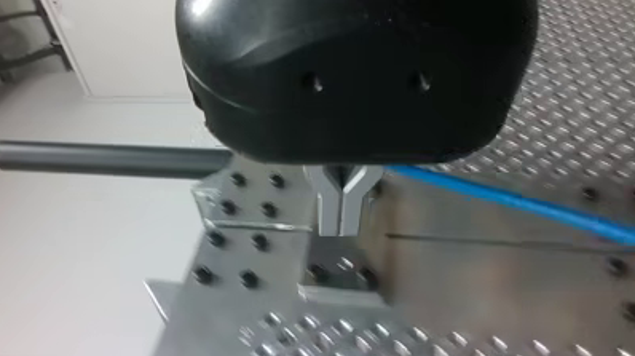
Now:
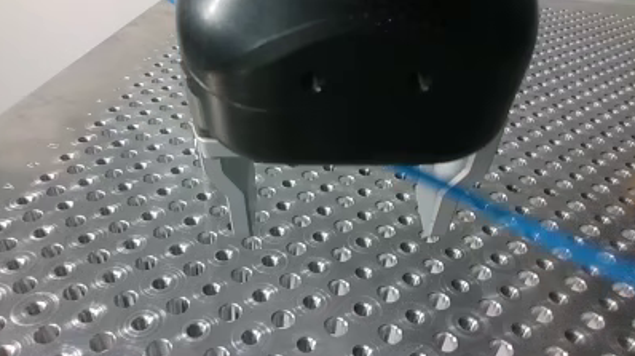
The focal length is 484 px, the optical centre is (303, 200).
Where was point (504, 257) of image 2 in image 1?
[590, 95]
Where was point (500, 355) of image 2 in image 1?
[588, 133]
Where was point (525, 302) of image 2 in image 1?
[602, 113]
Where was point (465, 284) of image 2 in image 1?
[569, 109]
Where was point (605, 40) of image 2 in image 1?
out of view
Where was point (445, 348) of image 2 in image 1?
[561, 133]
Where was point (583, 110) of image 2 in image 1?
out of view
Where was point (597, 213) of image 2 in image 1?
out of view
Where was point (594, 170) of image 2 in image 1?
out of view
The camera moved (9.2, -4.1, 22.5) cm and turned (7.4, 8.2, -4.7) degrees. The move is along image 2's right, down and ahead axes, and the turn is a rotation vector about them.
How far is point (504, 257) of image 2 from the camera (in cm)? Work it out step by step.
Match in image 1: (590, 95)
Lens distortion: small
Corrected for the turn = (590, 95) rotated by (-7.4, -8.2, 4.7) degrees = (504, 183)
Parallax in y = 183 − 257 = -74 px
Pixels from centre = 183 − 200 = -17 px
Depth = (focal length × move down − pixels from centre × move ahead) ÷ parallax = (484 × (-4.1) − (-17) × 22.5) ÷ (-74) = (-1984.4 − (-382.5)) ÷ (-74) = -1601.9 ÷ (-74) = 21.6 cm
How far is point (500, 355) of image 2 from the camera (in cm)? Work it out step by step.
Match in image 1: (588, 133)
Lens distortion: small
Corrected for the turn = (588, 133) rotated by (-7.4, -8.2, 4.7) degrees = (502, 217)
Parallax in y = 217 − 355 = -138 px
Pixels from centre = 217 − 200 = 17 px
Depth = (focal length × move down − pixels from centre × move ahead) ÷ parallax = (484 × (-4.1) − 17 × 22.5) ÷ (-138) = (-1984.4 − 382.5) ÷ (-138) = -2366.9 ÷ (-138) = 17.2 cm
